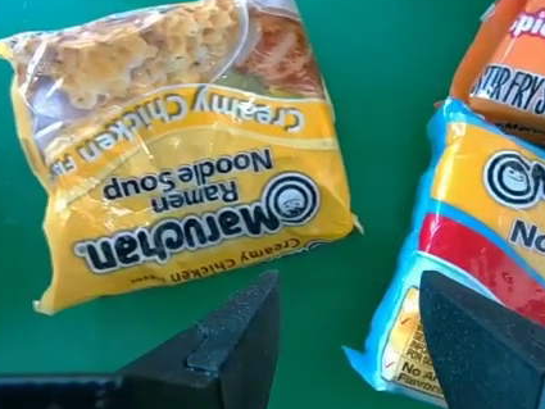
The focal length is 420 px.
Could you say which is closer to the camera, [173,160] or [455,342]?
[455,342]

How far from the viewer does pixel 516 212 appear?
0.139 meters

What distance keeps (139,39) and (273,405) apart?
6.38 inches

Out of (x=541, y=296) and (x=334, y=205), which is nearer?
(x=541, y=296)

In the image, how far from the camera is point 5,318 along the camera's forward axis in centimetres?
20.4

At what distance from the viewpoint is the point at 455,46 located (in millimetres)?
191

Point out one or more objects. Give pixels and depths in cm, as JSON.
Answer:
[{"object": "Beef packet", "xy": [541, 263], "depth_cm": 13.5}, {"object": "yellow Creamy Chicken packet", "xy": [189, 149], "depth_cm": 16.8}]

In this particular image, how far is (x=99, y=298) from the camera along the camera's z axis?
199mm

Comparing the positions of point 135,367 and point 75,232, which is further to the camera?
point 75,232

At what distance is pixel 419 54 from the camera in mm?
193

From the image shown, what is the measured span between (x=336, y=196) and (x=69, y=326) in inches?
5.39

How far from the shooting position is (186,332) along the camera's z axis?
0.072 meters

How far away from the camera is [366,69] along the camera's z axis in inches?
7.71

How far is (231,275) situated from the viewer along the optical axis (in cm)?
19.1

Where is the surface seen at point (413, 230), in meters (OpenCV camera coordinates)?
(0.057, 0.010, 0.162)

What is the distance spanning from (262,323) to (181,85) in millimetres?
115

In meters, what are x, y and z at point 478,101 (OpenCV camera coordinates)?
(0.081, -0.040, 0.157)

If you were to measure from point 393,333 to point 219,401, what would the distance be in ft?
0.332
